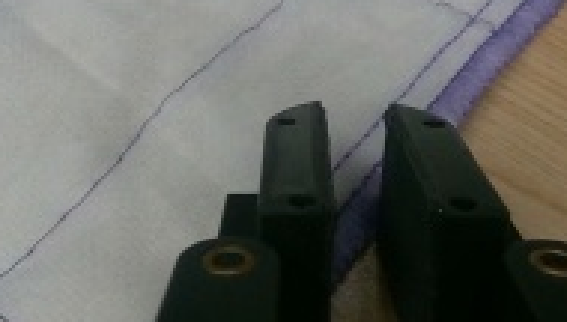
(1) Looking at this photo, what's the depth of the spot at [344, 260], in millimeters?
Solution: about 96mm
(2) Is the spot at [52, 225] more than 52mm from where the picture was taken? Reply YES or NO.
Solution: YES
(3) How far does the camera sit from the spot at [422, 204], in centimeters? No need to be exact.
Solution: about 7cm
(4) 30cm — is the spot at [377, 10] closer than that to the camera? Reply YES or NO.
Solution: YES
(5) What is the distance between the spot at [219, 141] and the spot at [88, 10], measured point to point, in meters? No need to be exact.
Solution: about 0.05m
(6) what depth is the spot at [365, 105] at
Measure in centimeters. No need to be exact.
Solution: about 10cm
